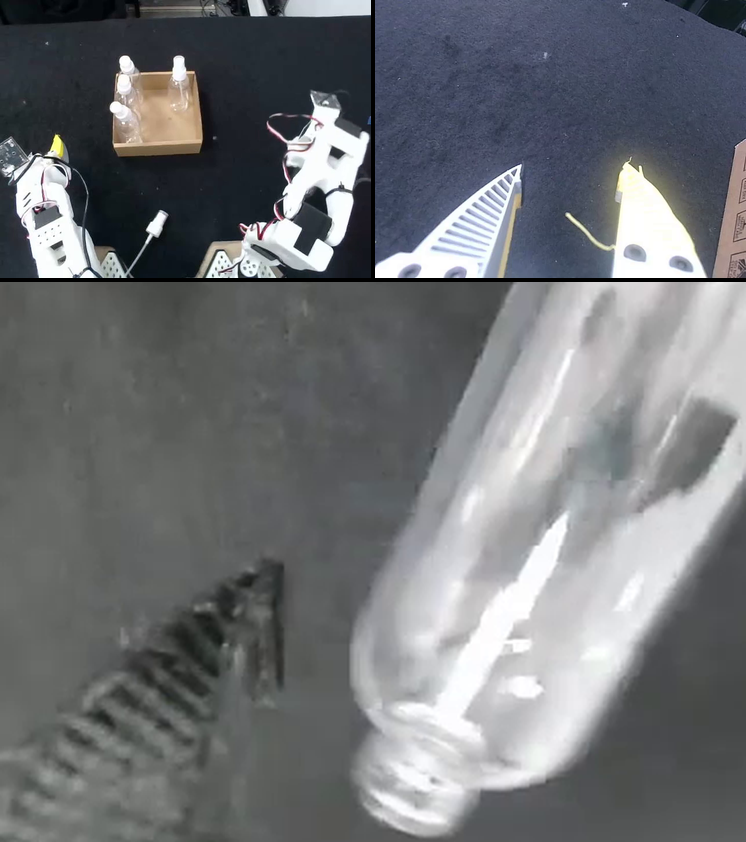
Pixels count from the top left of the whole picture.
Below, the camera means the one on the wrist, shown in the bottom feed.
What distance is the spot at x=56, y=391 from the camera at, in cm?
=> ~15.1 centimeters.
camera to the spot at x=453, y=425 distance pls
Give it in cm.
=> ~14.8 centimeters.
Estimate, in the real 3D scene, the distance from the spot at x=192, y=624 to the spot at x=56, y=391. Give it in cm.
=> ~6.0 centimeters.
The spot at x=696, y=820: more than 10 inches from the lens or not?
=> No.
